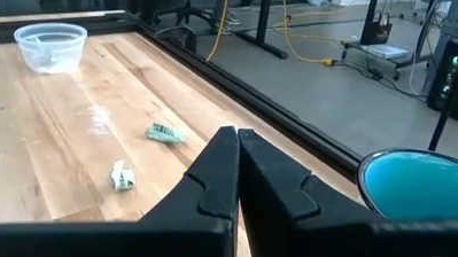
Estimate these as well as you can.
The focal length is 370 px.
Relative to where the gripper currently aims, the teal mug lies 131 millimeters to the right and 99 millimeters down.
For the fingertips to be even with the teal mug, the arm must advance 111 millimeters.
